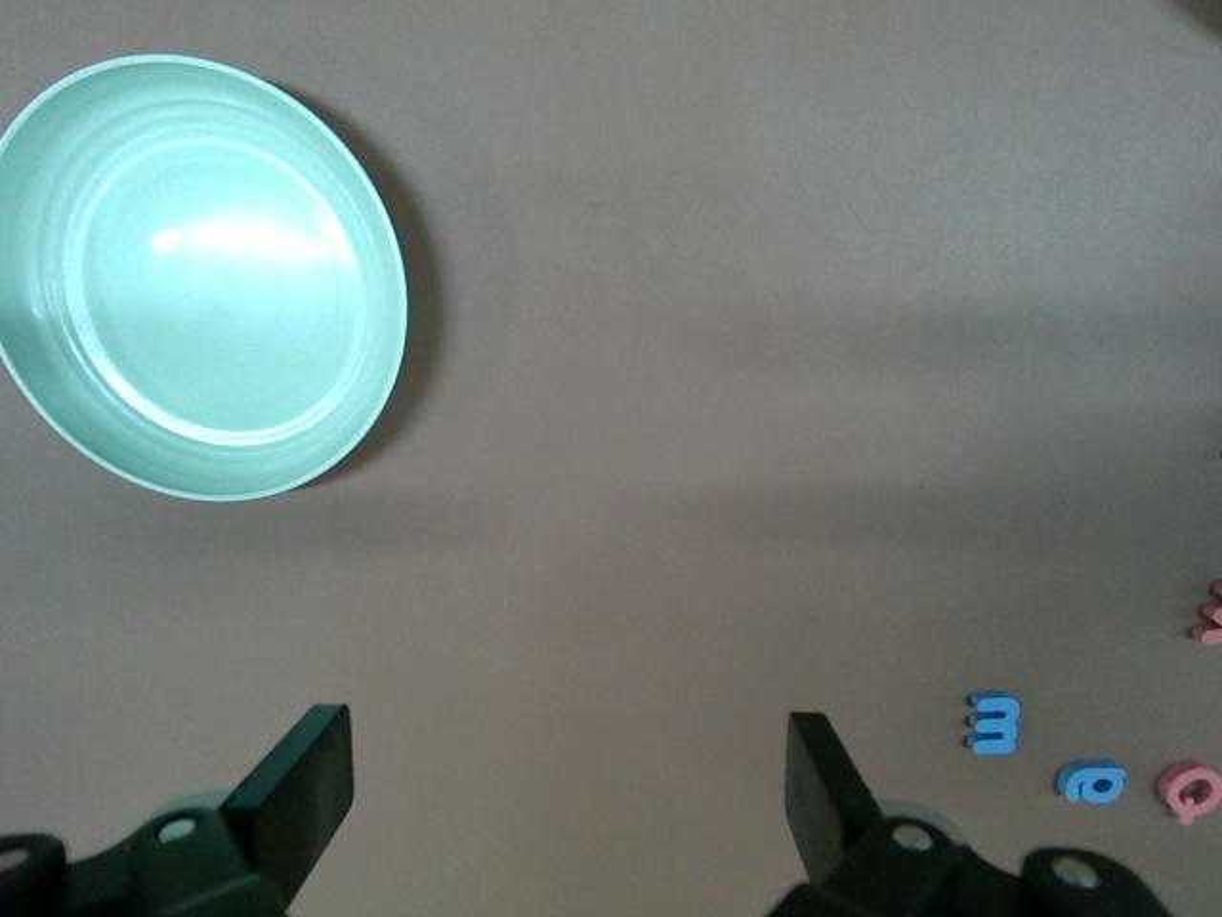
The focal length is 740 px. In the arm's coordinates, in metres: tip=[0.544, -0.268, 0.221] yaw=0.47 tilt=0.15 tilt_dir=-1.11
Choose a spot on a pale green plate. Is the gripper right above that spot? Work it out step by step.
Pale green plate: at (205, 285)
Spot straight below the gripper: (597, 483)
Error right in the picture ~ -0.189 m
Error up in the picture ~ 0.106 m
Picture right, in the arm's axes = (cos(yaw), sin(yaw)) = (cos(0.47), sin(0.47)) = (0.892, 0.453)
Picture up, in the arm's axes = (-sin(yaw), cos(yaw)) = (-0.453, 0.892)
Move = error right * picture right + error up * picture up = -0.189 * (0.892, 0.453) + 0.106 * (-0.453, 0.892) = (-0.217, 0.009) m
Goal = tip + move = (0.544, -0.268) + (-0.217, 0.009) = (0.327, -0.259) m
Distance to move = sqrt((-0.217)**2 + 0.009**2) = 0.217 m
Lined up (within 0.02 m)? 0.217 >= 0.02, so no
